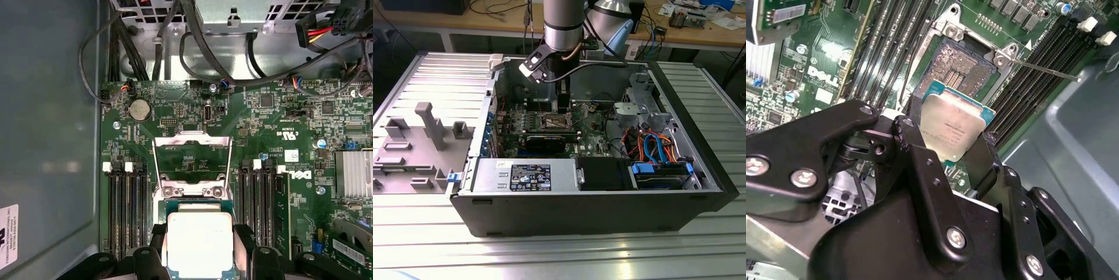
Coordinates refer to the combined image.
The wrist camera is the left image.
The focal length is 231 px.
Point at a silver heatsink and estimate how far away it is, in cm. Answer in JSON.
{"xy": [352, 172], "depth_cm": 20.7}
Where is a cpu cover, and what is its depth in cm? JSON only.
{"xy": [191, 157], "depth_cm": 22.3}
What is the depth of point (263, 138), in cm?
22.1
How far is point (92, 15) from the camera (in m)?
0.214
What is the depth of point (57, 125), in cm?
16.0
